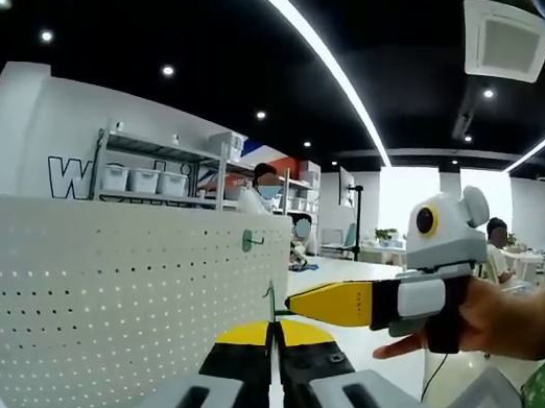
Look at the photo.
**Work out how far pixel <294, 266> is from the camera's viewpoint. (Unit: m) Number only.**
1.52

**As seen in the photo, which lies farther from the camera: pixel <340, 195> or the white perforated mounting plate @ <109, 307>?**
pixel <340, 195>

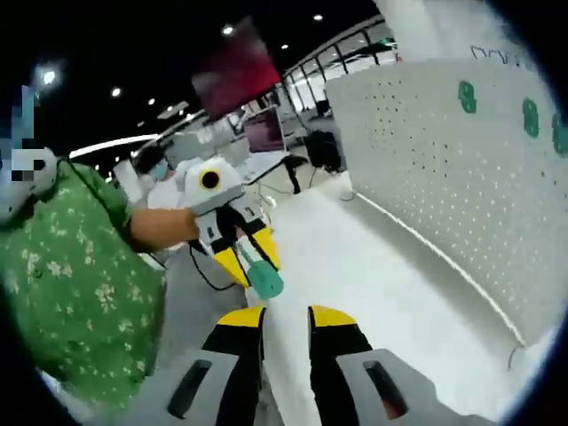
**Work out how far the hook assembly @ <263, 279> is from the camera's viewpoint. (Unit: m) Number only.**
0.16

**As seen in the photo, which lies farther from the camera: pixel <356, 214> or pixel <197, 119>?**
pixel <197, 119>

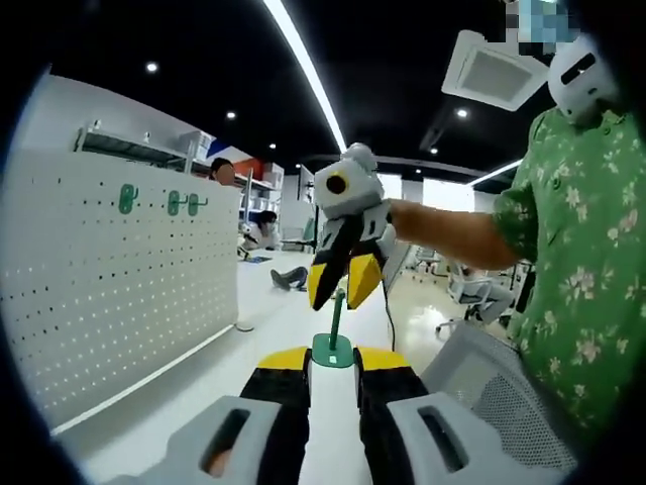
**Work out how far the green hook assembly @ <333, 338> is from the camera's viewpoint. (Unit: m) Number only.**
0.12

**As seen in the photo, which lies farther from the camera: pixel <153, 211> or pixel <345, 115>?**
pixel <345, 115>

